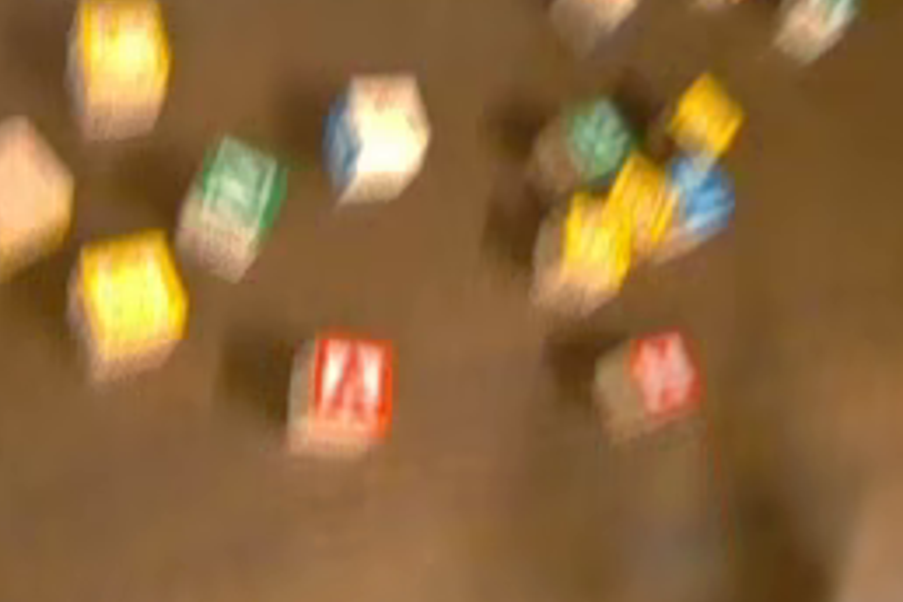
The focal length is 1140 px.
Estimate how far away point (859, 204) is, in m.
0.639
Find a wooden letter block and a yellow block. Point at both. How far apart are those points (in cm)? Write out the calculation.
Wooden letter block: at (5, 173), depth ≈ 39.2 cm
Yellow block: at (127, 278), depth ≈ 39.9 cm
Gap in the image plane ≈ 5.4 cm
Depth gap = 39.9 - 39.2 = 0.7 cm
Straight-line distance = √(gap in the image plane² + depth gap²) = √(5.4² + 0.7²) = 5.4 cm
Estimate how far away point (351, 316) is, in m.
0.469
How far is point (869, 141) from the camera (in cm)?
66.4
